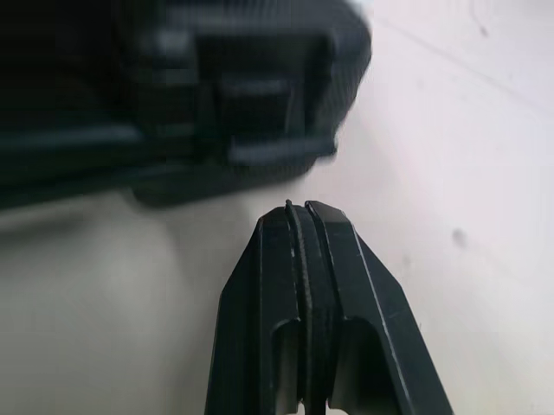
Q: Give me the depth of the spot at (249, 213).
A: 11.3 centimeters.
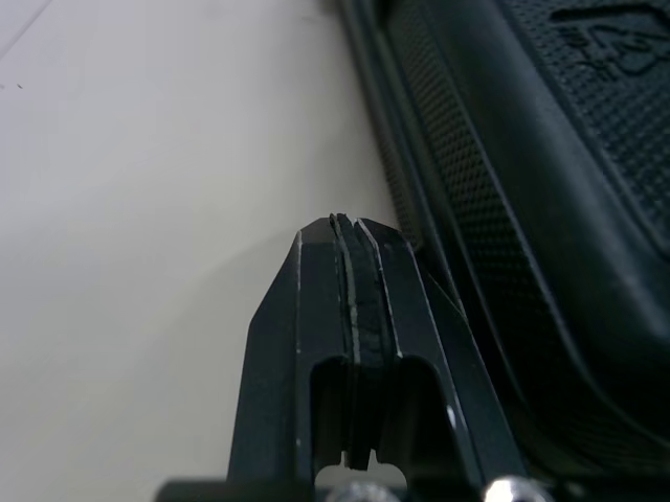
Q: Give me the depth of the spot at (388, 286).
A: 6.3 centimeters.
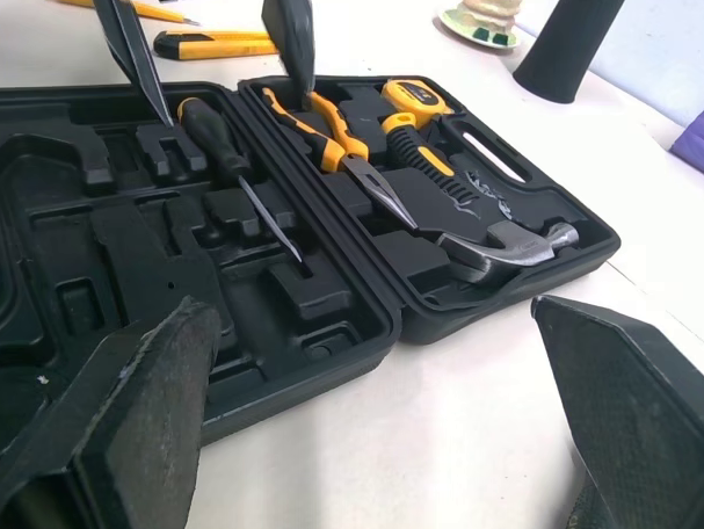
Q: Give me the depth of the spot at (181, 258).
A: 20.1 centimeters.
